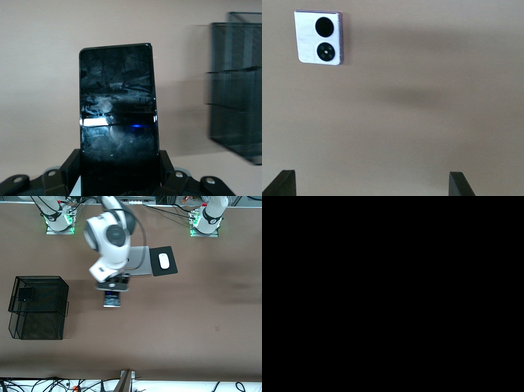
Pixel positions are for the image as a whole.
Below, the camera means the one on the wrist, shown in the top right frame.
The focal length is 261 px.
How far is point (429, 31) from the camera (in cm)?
38.9
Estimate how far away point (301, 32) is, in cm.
41.1
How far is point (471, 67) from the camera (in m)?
0.39
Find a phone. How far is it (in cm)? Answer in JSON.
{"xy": [320, 36], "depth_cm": 40.7}
